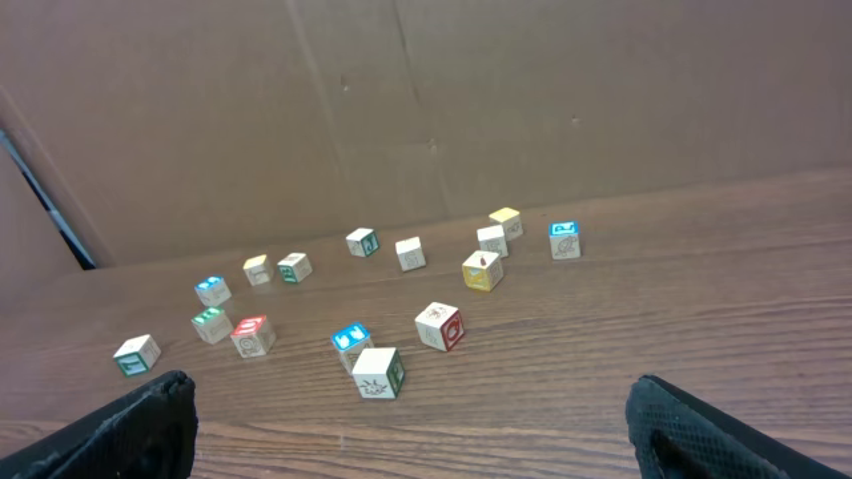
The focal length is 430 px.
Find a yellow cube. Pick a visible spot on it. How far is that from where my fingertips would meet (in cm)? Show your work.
Where the fingertips would meet: pixel (421, 396), depth ~ 9.5 cm
Yellow cube: pixel (483, 266), depth ~ 44.7 cm
Ahead = object depth - fingertip depth = 44.7 - 9.5 = 35.2 cm
Right of the fingertips ~ 6.4 cm
Down from the fingertips ~ -0.5 cm
Straight-line distance = sqrt(ahead**2 + right**2 + down**2) = sqrt(35.2**2 + 6.4**2 + (-0.5)**2) = 35.8 cm
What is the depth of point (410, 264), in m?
0.54
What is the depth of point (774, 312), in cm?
33.0
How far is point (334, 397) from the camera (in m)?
0.37
